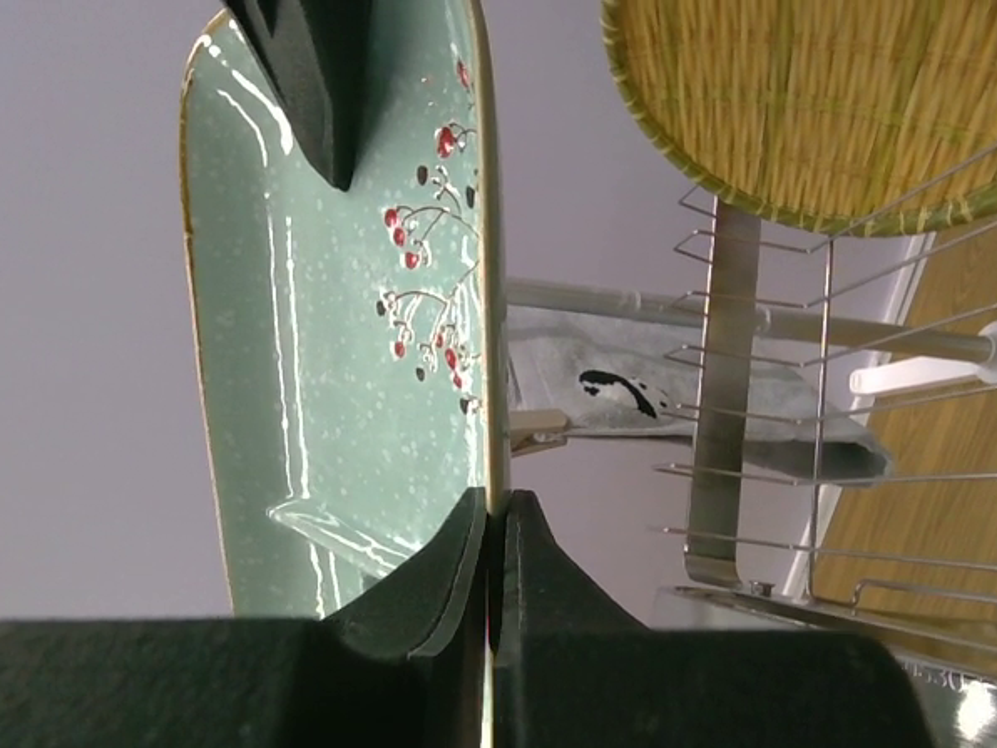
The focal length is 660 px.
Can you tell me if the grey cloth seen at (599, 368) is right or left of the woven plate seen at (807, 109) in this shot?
Left.
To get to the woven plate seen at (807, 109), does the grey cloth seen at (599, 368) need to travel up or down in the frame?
Up.
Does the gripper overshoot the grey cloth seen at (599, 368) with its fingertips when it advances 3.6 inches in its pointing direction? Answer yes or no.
No.
